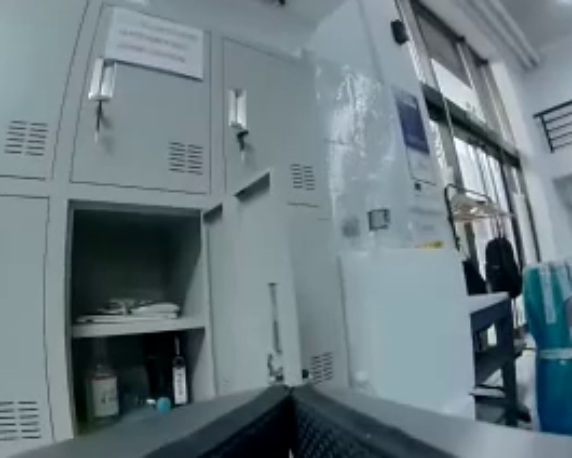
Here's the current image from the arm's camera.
Prompt: Tell me the distance between the camera and the door near (251, 292). (in centimeters)
Response: 46.5

Prompt: Please tell me the depth of the spot at pixel (175, 281) as seen from the camera. (in centimeters)
Response: 80.8

Prompt: How far off is the spot at pixel (359, 139) from whoever took this picture, in centimeters?
Response: 104.8

Prompt: How far is the door near (251, 292) located from the spot at pixel (471, 409), in centimeters?
Response: 95.1

Prompt: please estimate depth for the spot at pixel (471, 409)
(in centimeters)
Response: 91.7

Prompt: Checking: how far is the spot at pixel (421, 446) from my camera right now, in centimeters?
Response: 6.6

Prompt: Can you estimate how far the spot at pixel (175, 281) is from the spot at pixel (98, 316), in centimeters?
Response: 27.7

Prompt: What distance separates the spot at pixel (197, 214) from the spot at pixel (359, 139), in centimeters?
Response: 65.3

